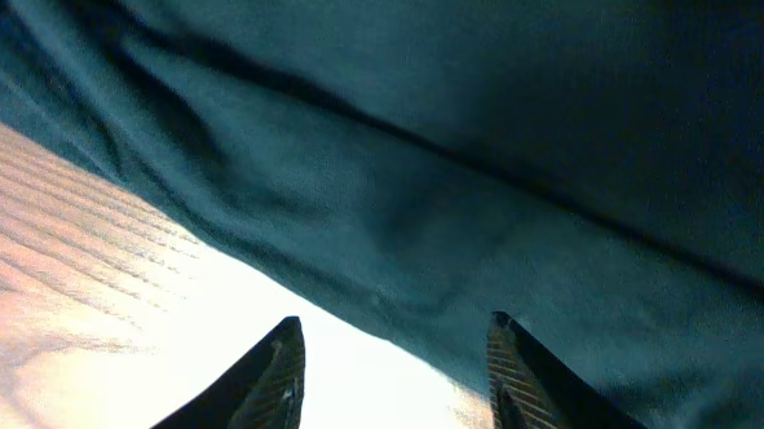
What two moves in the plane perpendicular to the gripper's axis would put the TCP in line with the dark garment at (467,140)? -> Right 2.4 cm, up 3.1 cm.
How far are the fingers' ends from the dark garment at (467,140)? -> About 7.0 cm.
